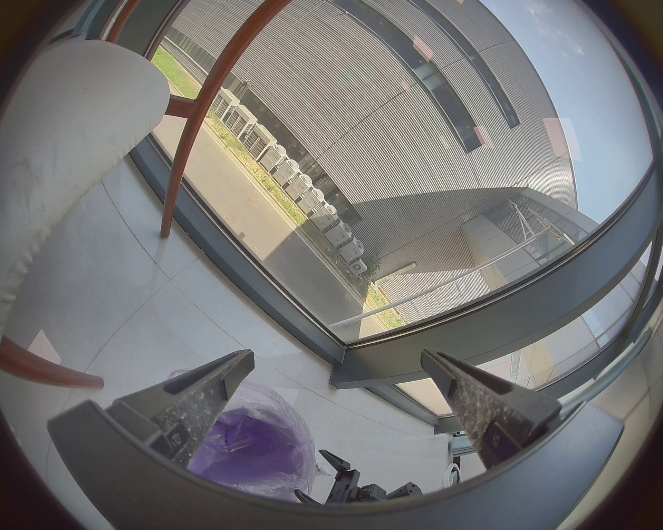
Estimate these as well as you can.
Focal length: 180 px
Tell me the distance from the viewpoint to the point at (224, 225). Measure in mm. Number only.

513

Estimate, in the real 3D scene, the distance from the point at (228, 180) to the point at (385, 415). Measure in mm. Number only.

1290

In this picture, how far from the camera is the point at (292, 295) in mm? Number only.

619

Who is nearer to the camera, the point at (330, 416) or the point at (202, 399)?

point at (202, 399)

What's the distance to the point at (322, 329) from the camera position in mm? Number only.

666

